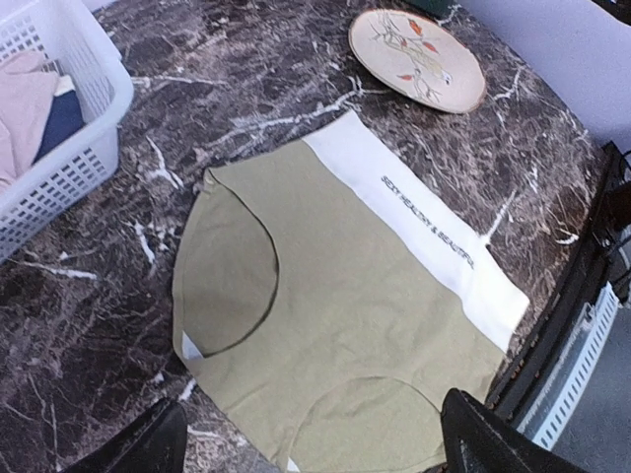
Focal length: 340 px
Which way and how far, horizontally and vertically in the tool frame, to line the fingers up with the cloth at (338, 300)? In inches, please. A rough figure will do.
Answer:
1 in to the right, then 3 in down.
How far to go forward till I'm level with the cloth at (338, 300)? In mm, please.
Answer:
173 mm.
